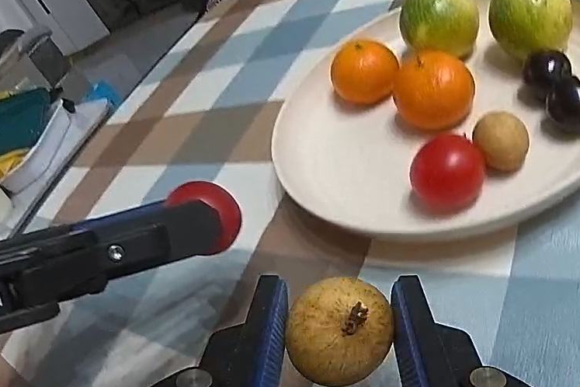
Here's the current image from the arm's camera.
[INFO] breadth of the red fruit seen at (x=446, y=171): 0.034 m
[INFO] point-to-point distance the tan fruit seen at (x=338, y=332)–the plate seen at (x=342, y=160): 0.163 m
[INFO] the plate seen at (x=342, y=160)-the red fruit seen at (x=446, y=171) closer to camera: the red fruit
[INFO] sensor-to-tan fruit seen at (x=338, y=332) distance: 0.117 m
